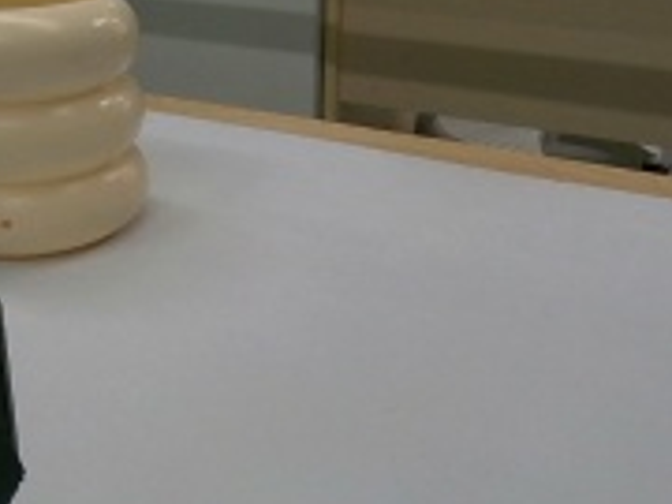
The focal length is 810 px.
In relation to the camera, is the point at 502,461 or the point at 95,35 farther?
the point at 95,35

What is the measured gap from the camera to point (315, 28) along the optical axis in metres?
1.52

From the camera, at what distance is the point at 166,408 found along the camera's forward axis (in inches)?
9.69

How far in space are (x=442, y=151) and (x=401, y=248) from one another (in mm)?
188

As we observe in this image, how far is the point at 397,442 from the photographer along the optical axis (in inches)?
9.33

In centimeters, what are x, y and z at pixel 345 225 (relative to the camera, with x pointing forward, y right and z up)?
(37.1, 0.4, 1.2)

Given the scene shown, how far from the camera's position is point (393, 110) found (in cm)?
170.9

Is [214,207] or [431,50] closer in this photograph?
[214,207]

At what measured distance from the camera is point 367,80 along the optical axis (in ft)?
5.14

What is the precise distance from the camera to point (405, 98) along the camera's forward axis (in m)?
1.56

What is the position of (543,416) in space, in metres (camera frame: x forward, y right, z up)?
(0.251, 0.063, -0.051)

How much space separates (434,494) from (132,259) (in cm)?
17.3

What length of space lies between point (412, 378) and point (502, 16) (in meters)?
1.26

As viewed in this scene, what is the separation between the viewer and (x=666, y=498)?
0.726 feet

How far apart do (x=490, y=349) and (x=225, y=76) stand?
1420 millimetres

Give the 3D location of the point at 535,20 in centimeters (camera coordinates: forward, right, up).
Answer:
(140.0, 33.4, 38.9)

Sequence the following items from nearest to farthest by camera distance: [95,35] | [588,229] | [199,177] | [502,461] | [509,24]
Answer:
[502,461] < [95,35] < [588,229] < [199,177] < [509,24]

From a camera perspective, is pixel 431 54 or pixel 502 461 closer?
pixel 502 461

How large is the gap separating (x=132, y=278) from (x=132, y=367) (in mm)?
63

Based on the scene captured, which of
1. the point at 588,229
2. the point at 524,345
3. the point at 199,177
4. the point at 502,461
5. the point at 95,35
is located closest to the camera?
the point at 502,461

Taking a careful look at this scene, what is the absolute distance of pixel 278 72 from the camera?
1.58 metres

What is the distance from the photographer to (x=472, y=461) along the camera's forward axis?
0.761 feet

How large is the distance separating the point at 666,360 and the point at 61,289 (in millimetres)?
222
